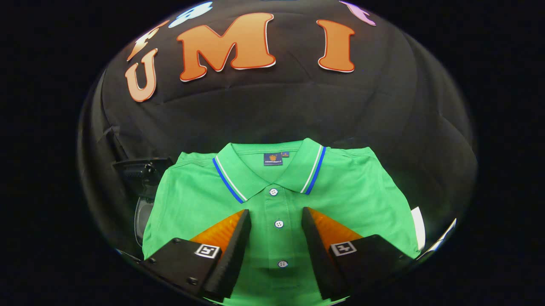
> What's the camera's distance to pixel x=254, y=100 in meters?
about 0.516 m
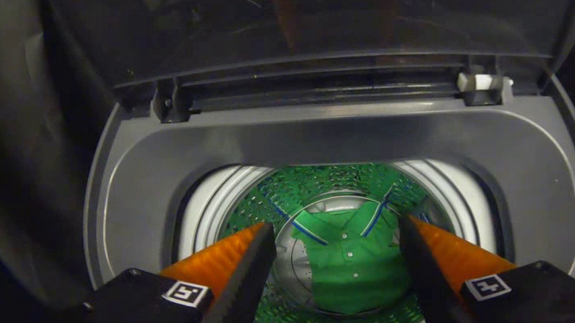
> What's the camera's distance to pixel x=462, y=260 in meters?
about 0.090 m
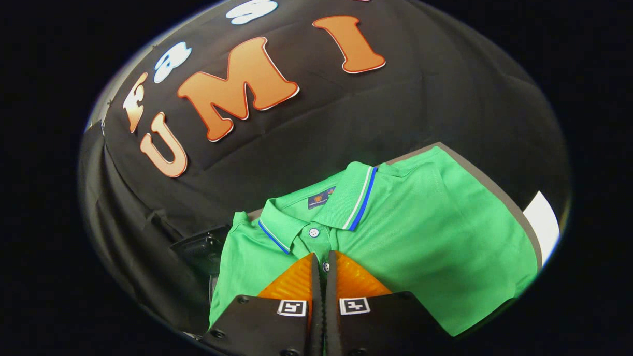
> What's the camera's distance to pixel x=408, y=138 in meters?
about 0.601 m
